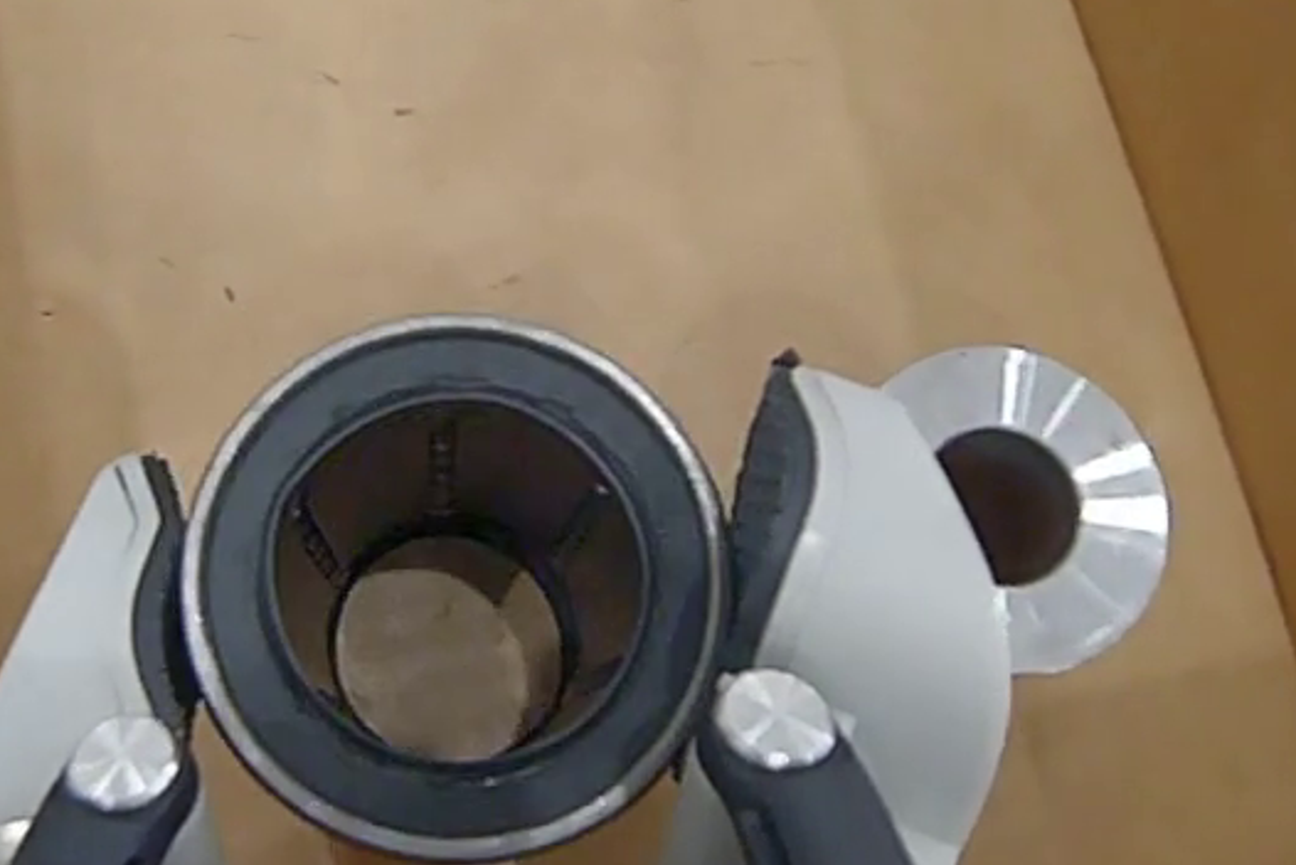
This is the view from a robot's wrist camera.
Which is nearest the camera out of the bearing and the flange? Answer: bearing
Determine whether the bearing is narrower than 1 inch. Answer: no
